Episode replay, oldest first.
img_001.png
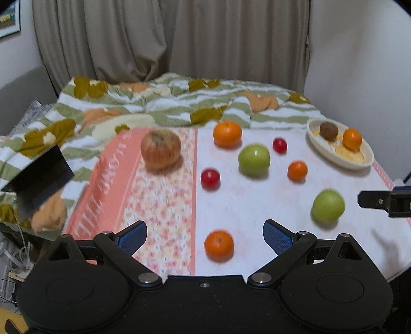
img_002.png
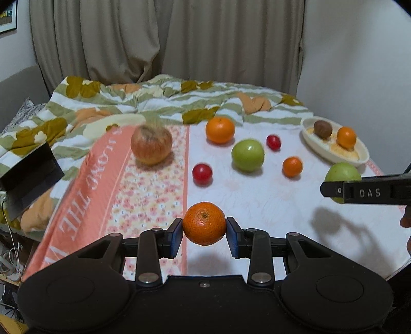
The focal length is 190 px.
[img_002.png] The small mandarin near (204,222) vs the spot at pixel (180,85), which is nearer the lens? Should be the small mandarin near (204,222).
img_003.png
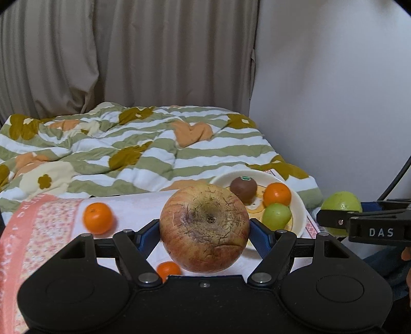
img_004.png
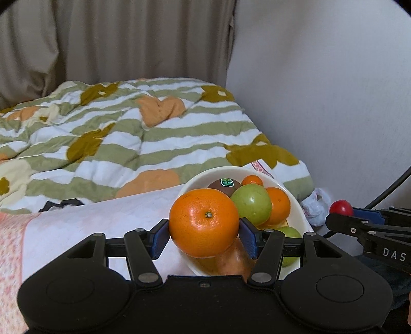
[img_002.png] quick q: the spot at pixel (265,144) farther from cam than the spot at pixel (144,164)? yep
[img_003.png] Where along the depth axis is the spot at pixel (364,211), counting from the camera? About 16.7 centimeters.
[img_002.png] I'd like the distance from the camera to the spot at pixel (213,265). Close to 20.2 centimeters.
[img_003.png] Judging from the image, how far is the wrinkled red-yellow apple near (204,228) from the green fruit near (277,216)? About 22.1 centimeters.
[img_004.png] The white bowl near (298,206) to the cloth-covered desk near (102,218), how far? Looks like 30.2 centimeters.
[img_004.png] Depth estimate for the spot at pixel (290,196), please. Somewhere near 29.3 centimeters.
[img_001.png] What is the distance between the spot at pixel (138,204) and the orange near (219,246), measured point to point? approx 14.3 centimeters
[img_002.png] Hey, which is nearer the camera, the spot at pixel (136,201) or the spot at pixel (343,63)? The nearer one is the spot at pixel (136,201).
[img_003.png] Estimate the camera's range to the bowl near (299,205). About 35.1 centimeters.
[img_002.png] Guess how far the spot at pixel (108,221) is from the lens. Close to 23.4 centimeters.
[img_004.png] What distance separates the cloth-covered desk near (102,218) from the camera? That's 25.3 centimeters.
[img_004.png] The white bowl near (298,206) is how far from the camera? It's 28.0 centimeters away.
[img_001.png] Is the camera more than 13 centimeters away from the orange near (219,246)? yep
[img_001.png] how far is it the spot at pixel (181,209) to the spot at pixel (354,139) Estimated: 44.4 centimeters.
